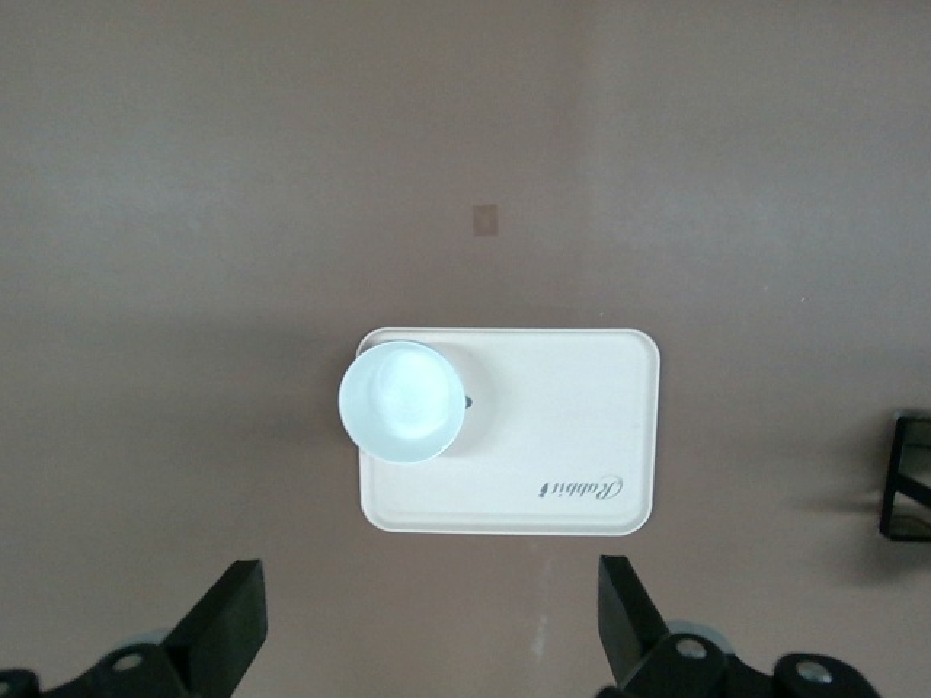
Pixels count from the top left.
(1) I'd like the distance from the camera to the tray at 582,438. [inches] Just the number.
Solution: 23
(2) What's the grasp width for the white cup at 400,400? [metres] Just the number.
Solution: 0.12
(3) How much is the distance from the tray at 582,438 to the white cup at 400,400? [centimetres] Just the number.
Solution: 19
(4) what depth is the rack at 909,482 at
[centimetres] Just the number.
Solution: 55
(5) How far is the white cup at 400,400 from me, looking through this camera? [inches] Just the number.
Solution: 22
